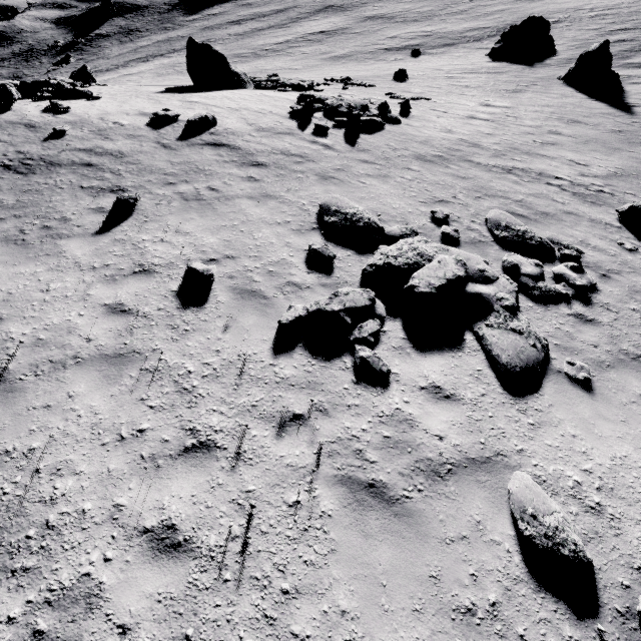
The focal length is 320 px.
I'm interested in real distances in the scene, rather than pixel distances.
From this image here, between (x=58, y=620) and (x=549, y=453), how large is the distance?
6.32 meters

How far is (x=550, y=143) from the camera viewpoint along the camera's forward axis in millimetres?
14133

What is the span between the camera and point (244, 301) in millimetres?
6309

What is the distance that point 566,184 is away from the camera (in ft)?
37.6

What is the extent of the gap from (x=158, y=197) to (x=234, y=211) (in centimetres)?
232

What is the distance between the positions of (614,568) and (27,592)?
663 centimetres

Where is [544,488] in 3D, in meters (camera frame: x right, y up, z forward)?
(3.08, -2.31, 4.41)

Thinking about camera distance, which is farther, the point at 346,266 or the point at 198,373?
the point at 346,266

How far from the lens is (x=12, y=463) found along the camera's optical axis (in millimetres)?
4137

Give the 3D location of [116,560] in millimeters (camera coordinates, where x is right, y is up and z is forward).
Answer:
(-2253, -2652, 3543)

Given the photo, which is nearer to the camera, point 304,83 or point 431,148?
point 431,148

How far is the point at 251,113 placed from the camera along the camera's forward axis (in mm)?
14094

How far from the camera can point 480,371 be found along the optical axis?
18.7 feet

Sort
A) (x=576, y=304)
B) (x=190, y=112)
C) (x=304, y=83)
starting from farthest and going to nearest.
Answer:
(x=304, y=83), (x=190, y=112), (x=576, y=304)

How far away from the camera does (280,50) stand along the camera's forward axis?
47188mm

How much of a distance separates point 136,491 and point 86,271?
4.84m

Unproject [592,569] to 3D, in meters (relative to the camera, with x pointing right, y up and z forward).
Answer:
(3.20, -2.93, 3.78)

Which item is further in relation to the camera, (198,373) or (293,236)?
(293,236)

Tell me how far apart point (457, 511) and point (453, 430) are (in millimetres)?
1112

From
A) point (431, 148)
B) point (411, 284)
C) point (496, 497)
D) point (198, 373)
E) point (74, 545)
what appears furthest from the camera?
point (431, 148)

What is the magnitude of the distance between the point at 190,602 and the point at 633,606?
496 cm

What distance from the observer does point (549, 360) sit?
6105 mm

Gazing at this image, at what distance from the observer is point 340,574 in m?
3.60
